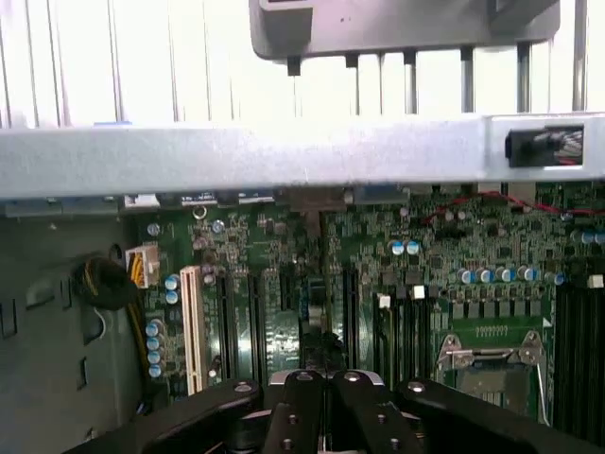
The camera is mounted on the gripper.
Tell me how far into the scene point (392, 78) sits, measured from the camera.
approximately 0.253 m
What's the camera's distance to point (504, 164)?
approximately 0.091 m
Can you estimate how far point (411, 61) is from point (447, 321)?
approximately 0.178 m
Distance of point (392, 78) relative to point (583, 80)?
approximately 0.134 m
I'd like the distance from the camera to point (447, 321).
approximately 0.247 m
